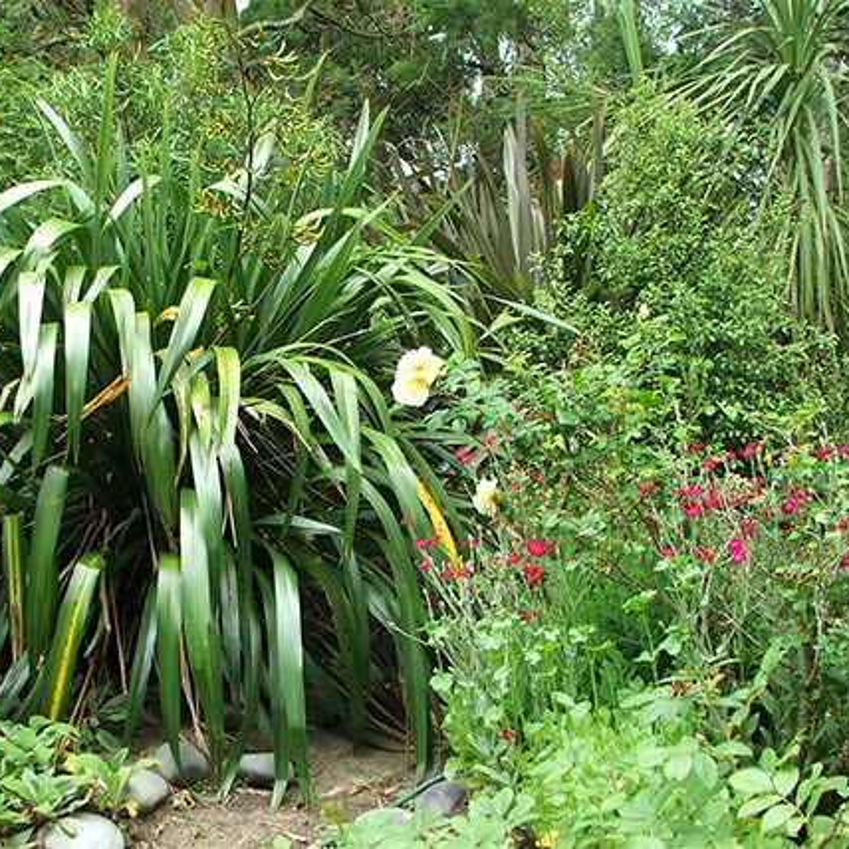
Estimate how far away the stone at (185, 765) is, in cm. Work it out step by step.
Edge pixels: (156, 763), (209, 764)
True size ≈ 11.1 cm
Apparent size = sqrt((209 - 156)^2 + (764 - 763)^2) = 53 px
Focal length ≈ 1060 px
Distance = focal length * true size / apparent size = 1060 * 11.1 / 53 = 222.0 cm
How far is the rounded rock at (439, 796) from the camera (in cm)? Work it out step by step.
Edge pixels: (413, 800), (466, 800)
True size ≈ 10.3 cm
Apparent size = 466 - 413 = 53 px
Distance = focal length * true size / apparent size = 1060 * 10.3 / 53 = 206.0 cm
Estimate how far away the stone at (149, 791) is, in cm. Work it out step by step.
Edge pixels: (132, 803), (162, 776)
True size ≈ 8.0 cm
Apparent size = sqrt((162 - 132)^2 + (803 - 776)^2) = 40 px
Distance = focal length * true size / apparent size = 1060 * 8.0 / 40 = 212.0 cm
